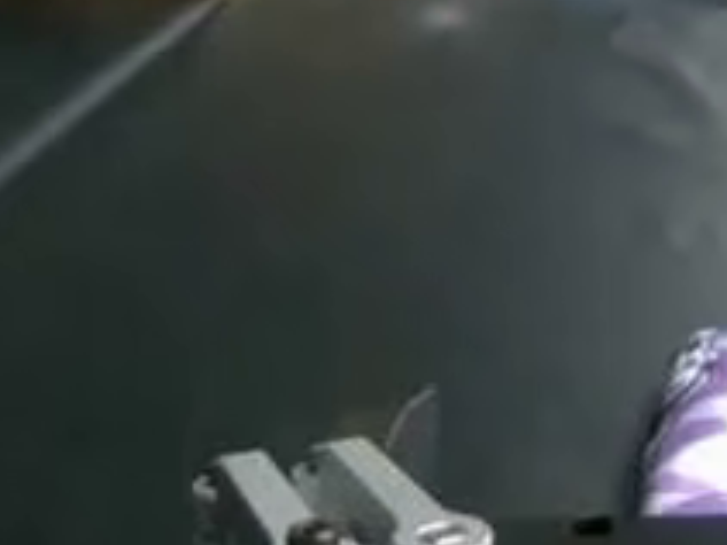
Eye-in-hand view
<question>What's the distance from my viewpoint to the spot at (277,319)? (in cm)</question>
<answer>36.5 cm</answer>
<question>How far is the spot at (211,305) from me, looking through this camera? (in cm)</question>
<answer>37.5 cm</answer>
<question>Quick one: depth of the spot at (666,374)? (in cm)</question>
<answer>32.7 cm</answer>
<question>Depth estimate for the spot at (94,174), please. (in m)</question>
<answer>0.457 m</answer>
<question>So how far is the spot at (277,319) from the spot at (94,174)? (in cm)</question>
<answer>12.9 cm</answer>
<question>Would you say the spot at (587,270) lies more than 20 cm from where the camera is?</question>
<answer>yes</answer>
